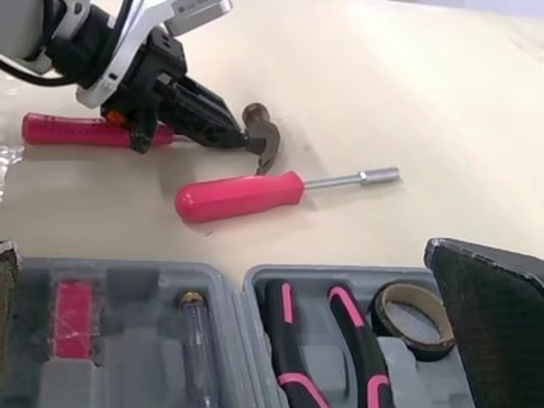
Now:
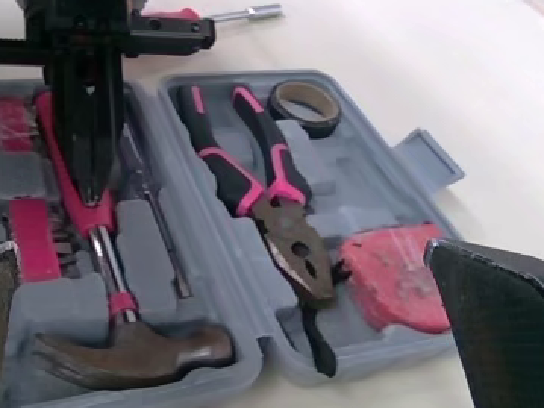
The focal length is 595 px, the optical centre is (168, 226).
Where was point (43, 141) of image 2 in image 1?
[102, 344]
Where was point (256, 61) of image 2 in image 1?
[363, 250]
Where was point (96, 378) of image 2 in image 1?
out of view
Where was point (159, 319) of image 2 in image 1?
out of view
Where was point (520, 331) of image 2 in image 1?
on the gripper
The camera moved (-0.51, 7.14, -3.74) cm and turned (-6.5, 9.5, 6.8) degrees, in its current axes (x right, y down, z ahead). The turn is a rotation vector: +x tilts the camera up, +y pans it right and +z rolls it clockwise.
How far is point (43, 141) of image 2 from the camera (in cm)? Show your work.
In image 1: (102, 344)
Lens distortion: small
Without the rotation = (102, 344) rotated by (6.5, -9.5, -6.8) degrees = (12, 291)
Parallax in y = 291 − 141 = 150 px
Pixels from centre = 291 − 226 = 65 px
Depth = (focal length × move down − pixels from centre × move ahead) ÷ parallax = (595 × 7.14 − 65 × (-3.74)) ÷ 150 = (4248.3 − (-243.1)) ÷ 150 = 4491.4 ÷ 150 = 29.9 cm
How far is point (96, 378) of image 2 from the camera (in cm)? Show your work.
In image 1: out of view, so can't triangulate
Depth by eye ≈ 21.6 cm
